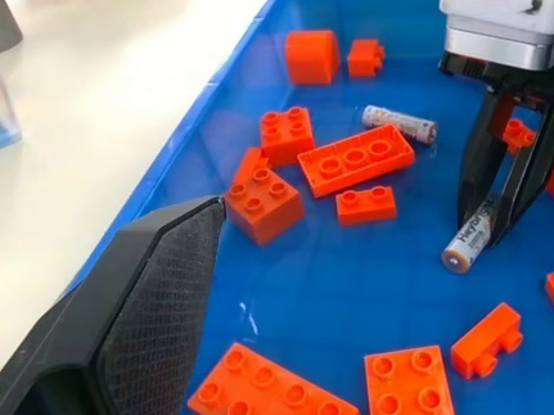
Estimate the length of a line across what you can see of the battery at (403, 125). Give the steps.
Actual span ≈ 4.7 cm
Endpoints: (362, 114), (436, 134)
Apparent span = √((436 − 362)² + (134 − 114)²) = 77 px
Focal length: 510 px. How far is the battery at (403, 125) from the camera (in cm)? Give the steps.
Depth = focal length × actual span / apparent span = 510 × 4.7 / 77 = 31.1 cm
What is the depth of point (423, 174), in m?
0.28
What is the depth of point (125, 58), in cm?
45.0
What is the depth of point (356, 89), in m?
0.35
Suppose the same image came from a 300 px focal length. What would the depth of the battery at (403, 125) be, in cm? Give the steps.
Depth = focal length × actual span / apparent span = 300 × 4.7 / 77 = 18.3 cm
